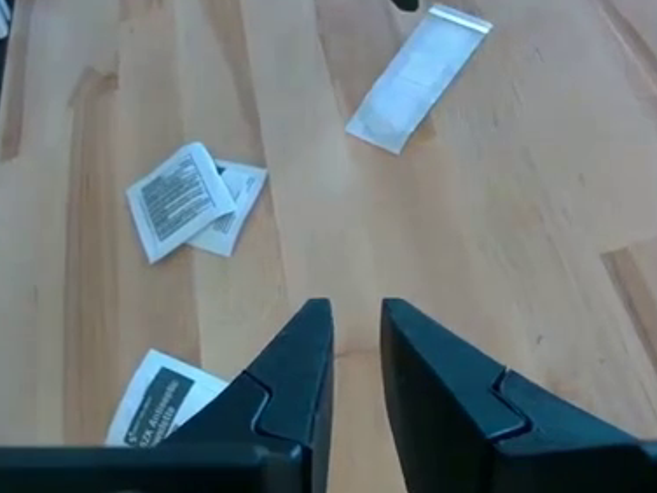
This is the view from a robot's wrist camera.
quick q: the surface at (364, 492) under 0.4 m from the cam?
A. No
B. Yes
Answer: B. Yes
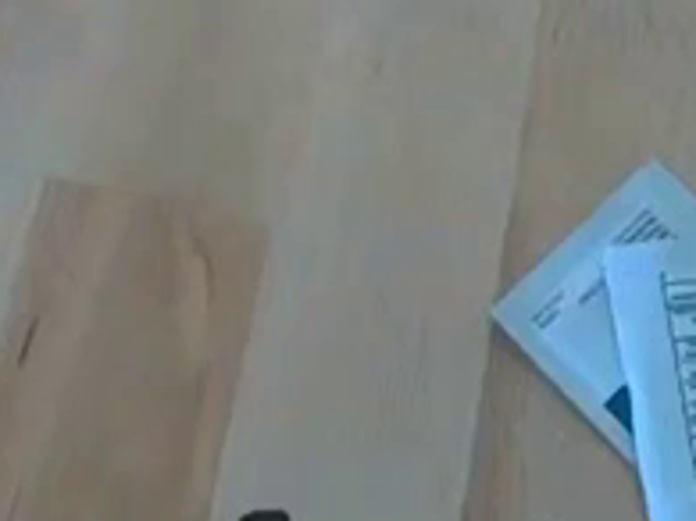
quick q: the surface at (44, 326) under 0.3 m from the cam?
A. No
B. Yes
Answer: B. Yes
